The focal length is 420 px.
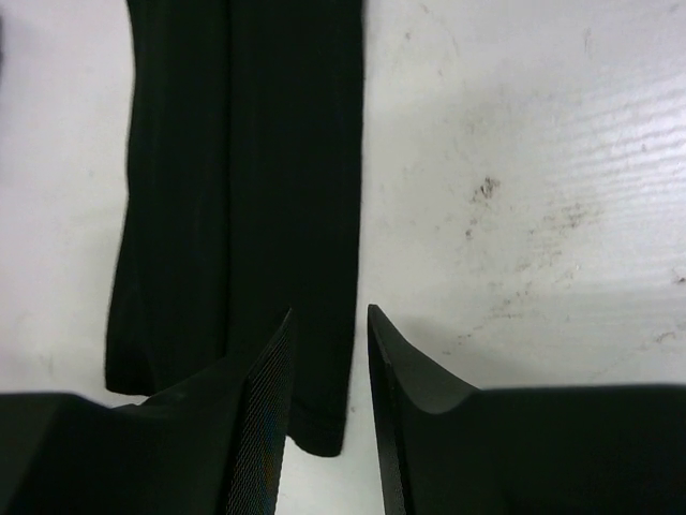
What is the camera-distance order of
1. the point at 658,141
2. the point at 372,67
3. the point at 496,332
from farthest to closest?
1. the point at 372,67
2. the point at 496,332
3. the point at 658,141

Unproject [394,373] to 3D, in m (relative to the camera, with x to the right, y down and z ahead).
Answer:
(0.010, 0.023, 0.087)

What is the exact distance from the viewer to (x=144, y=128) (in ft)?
0.972

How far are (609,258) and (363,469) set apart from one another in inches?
5.46

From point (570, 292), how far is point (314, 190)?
4.79 inches

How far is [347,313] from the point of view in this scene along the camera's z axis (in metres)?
0.198

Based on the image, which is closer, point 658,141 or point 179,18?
point 658,141

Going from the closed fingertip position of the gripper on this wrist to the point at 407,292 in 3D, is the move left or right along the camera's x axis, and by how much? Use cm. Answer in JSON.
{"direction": "right", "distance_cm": 3.2}

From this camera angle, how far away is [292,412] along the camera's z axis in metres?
0.217

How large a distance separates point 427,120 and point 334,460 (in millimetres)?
164

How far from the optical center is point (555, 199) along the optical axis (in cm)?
14.7

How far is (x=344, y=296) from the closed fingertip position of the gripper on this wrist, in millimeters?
50

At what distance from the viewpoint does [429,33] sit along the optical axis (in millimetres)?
174

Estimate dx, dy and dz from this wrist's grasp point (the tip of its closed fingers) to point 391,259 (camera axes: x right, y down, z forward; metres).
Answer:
(0.026, -0.020, 0.037)

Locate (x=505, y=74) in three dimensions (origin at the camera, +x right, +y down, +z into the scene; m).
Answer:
(0.060, -0.070, 0.156)

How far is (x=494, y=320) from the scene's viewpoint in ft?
0.527

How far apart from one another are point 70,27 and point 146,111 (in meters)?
0.169

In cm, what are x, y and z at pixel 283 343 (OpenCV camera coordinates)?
(-1.6, 2.2, 11.3)

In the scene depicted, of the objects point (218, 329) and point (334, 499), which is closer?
point (334, 499)

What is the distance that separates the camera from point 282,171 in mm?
221

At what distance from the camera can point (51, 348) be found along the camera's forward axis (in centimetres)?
41.3

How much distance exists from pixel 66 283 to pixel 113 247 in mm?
96

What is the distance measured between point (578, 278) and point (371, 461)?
0.121 m

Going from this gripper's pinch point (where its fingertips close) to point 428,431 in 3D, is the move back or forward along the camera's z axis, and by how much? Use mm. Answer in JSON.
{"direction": "back", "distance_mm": 104}

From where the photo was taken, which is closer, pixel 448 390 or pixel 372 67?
pixel 448 390

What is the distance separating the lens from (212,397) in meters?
0.074

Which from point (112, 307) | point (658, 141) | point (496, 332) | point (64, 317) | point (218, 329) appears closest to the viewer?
point (658, 141)
